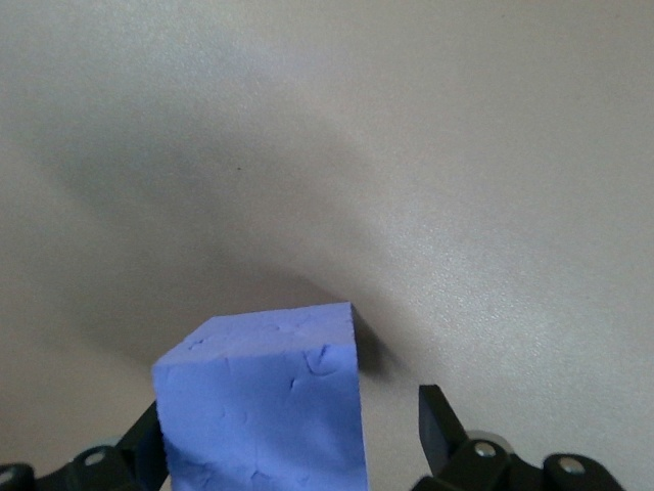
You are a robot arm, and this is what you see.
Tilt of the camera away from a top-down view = 5°
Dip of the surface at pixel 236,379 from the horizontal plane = 3°
